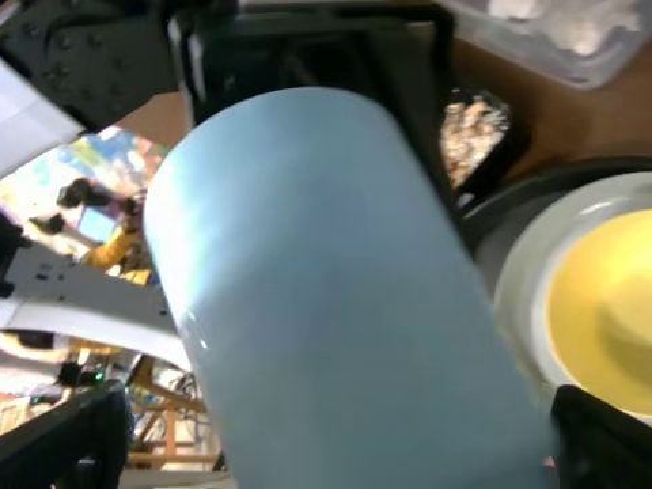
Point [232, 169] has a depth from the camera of 10 centimetres.
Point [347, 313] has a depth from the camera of 8 centimetres.
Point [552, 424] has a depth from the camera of 9 centimetres.
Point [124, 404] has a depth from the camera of 9 centimetres.
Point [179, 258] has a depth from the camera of 10 centimetres.
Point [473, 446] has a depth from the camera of 8 centimetres.
